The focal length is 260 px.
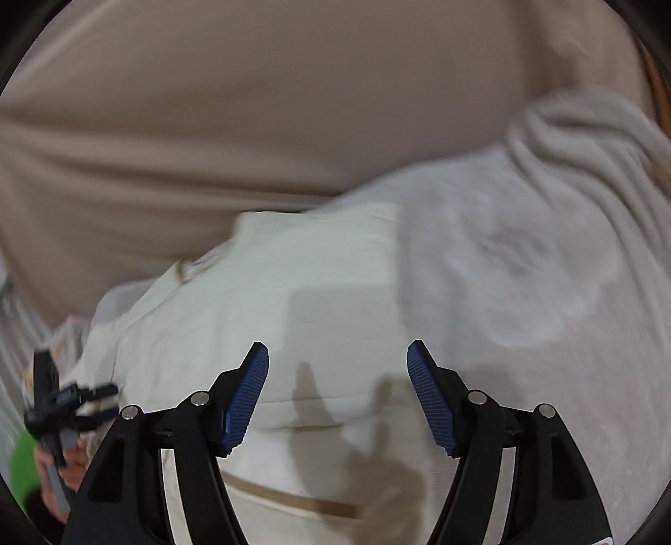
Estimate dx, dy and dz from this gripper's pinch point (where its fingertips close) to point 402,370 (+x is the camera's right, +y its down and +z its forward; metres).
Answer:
(0.043, 0.024, 0.037)

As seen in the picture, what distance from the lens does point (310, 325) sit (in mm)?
214

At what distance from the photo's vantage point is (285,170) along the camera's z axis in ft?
1.018

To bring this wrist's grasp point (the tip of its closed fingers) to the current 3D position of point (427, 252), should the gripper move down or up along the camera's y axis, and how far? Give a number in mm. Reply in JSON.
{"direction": "up", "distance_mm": 62}

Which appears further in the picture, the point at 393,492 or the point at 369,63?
the point at 369,63

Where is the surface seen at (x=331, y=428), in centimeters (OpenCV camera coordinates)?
(-0.4, 10.0, 15.7)

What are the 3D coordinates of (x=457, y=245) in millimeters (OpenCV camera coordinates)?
(105, -32, 209)

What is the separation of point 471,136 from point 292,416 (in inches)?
14.78

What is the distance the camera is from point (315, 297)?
0.762ft

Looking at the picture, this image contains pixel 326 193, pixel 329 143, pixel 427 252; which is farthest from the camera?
pixel 326 193

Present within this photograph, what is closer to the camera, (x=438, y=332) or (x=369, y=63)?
(x=438, y=332)

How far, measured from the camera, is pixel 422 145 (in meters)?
0.290

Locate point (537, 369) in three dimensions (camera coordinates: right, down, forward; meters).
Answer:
(0.124, 0.054, 0.118)

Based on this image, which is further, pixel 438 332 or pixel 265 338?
pixel 265 338

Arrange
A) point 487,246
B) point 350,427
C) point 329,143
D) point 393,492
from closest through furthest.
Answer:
point 393,492 < point 350,427 < point 487,246 < point 329,143

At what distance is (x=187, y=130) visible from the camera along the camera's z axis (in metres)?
0.243

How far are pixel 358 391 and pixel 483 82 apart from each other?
0.371m

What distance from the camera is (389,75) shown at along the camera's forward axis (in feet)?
0.727

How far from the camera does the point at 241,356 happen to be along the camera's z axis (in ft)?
0.723

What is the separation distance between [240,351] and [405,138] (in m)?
0.307

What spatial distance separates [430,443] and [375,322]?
0.100m

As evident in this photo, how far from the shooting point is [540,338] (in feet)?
0.423

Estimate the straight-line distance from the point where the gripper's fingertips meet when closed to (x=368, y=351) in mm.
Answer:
61

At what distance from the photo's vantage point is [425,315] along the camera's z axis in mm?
184

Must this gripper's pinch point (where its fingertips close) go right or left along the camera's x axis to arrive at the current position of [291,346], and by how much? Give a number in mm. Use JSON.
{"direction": "left", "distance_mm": 39}

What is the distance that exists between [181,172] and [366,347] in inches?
12.65

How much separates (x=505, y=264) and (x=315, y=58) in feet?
0.910
